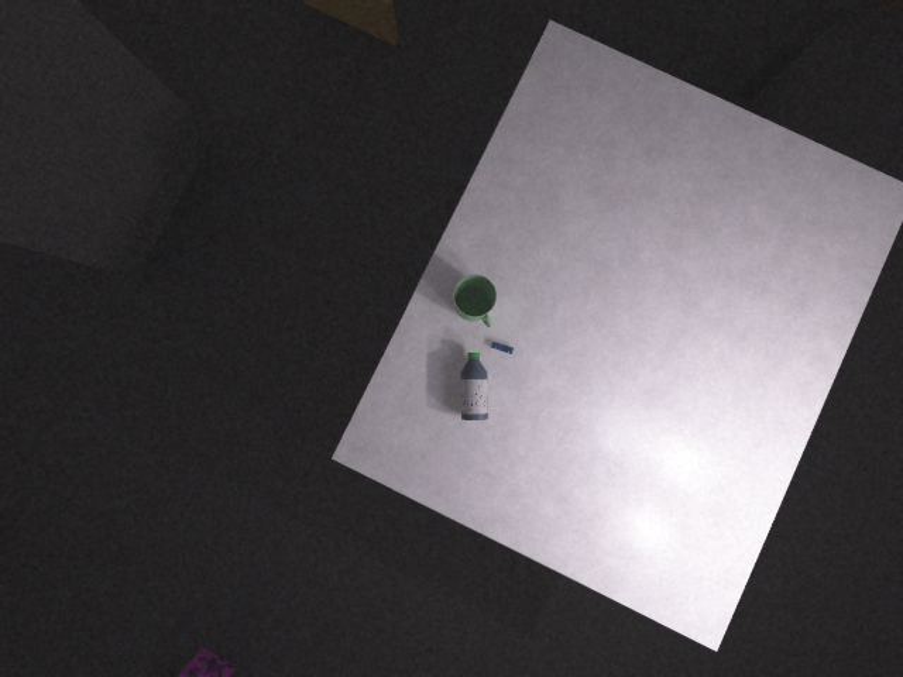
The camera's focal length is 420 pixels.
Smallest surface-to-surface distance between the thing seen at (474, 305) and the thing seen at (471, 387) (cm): 6.6 cm
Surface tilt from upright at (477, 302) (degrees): 90 deg
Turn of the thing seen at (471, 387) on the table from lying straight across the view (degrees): 89 deg
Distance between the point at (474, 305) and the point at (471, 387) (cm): 21.5 cm
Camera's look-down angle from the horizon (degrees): 86 deg
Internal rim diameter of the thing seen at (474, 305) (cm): 9.6 cm
